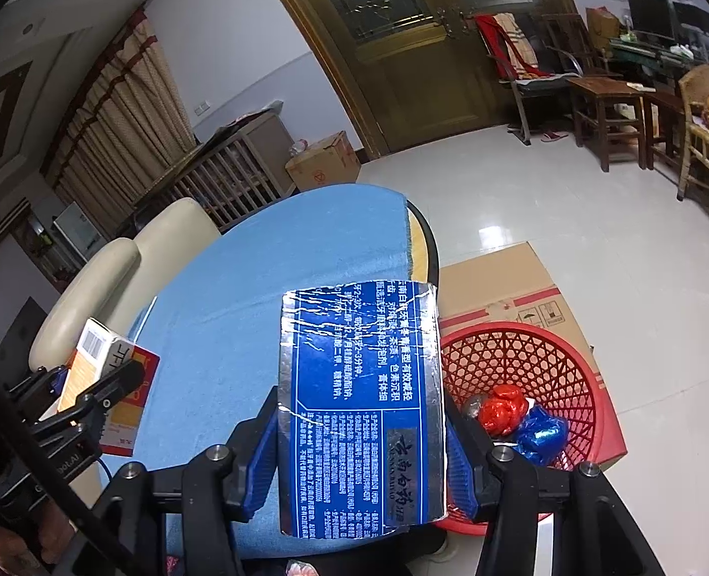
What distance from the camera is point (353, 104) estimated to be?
230.0cm

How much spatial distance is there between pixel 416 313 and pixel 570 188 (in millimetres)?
1723

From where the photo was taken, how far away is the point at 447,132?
93.77 inches

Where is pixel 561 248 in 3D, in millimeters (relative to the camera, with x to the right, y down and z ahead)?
(853, -178, 1077)

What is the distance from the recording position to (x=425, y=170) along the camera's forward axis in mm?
2069

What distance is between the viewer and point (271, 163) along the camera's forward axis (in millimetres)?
2201

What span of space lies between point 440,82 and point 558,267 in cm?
192.4

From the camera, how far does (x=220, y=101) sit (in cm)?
235.2

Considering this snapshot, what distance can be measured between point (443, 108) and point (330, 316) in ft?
8.977

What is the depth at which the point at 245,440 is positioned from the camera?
3.03 inches

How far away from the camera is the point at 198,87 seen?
7.338ft

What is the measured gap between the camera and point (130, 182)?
287.3 cm

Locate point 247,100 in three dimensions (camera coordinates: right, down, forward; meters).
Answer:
(-0.963, -1.723, 2.341)

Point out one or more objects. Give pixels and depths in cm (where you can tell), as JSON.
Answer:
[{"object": "flat cardboard box", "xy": [513, 277], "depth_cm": 54.4}, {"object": "red mesh basket", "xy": [553, 358]}]

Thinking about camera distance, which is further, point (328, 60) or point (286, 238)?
point (328, 60)

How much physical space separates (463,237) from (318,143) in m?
1.639

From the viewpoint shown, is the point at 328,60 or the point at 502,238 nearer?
the point at 502,238

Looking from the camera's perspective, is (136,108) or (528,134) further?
(136,108)
